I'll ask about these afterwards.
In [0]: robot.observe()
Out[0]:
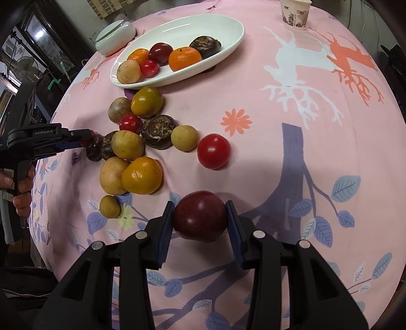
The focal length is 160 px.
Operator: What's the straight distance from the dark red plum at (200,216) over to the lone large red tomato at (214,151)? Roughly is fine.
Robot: around 0.06 meters
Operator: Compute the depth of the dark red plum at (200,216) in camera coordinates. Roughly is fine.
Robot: around 0.10 meters
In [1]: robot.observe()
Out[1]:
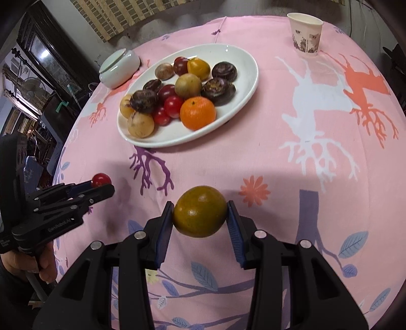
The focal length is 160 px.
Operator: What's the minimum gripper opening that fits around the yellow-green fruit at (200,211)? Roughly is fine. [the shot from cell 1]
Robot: around 0.04 meters
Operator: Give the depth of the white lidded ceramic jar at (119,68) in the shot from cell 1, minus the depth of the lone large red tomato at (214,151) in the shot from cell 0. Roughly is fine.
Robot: 0.19 meters
